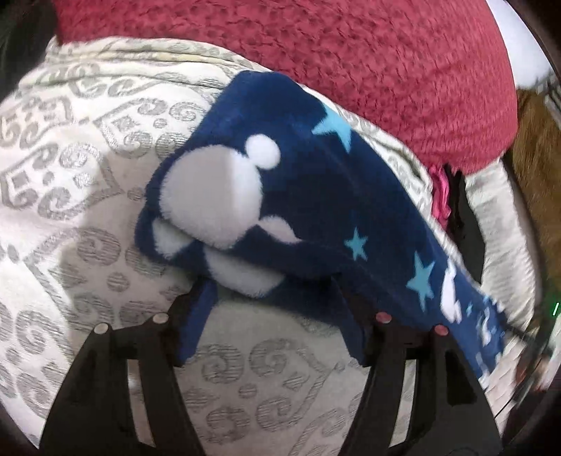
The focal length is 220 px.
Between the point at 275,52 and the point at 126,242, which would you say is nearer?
the point at 126,242

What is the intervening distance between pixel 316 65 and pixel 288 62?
0.125 ft

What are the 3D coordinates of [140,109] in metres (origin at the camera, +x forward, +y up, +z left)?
(0.128, 0.089, 0.103)

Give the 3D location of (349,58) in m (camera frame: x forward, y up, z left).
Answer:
(0.208, 0.217, -0.100)

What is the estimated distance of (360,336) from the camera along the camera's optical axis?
0.227ft

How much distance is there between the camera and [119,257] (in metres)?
0.094

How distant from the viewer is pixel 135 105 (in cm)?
12.6

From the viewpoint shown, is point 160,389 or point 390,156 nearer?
point 160,389

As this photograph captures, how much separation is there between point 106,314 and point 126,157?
9.9 centimetres

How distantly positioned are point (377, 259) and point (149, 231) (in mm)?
169

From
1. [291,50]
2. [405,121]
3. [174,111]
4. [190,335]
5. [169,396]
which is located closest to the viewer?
[169,396]

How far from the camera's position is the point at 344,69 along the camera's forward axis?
22.3cm

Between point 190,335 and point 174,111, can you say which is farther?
point 174,111

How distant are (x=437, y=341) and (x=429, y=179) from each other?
46.6 cm

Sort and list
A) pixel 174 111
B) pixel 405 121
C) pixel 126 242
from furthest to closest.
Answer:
pixel 405 121, pixel 174 111, pixel 126 242

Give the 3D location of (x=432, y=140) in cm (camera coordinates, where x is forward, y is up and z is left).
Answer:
(35.1, 18.3, -35.0)

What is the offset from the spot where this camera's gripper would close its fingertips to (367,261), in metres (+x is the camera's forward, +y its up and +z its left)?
(0.030, 0.005, -0.077)

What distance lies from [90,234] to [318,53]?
29.2cm

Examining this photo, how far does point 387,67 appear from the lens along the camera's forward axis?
217 mm

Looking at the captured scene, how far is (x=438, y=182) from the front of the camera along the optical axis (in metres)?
0.387

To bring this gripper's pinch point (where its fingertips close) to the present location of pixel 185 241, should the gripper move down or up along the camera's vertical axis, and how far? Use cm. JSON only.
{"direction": "up", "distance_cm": 2.7}

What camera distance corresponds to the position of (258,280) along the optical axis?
0.106 meters

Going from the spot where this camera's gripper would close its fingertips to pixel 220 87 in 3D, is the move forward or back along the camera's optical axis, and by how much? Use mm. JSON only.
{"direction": "forward", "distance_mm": 42}

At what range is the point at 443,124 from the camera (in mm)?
311

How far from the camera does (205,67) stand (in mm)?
160

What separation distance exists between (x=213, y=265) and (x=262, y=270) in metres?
0.025

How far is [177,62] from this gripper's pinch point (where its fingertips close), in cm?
21.0
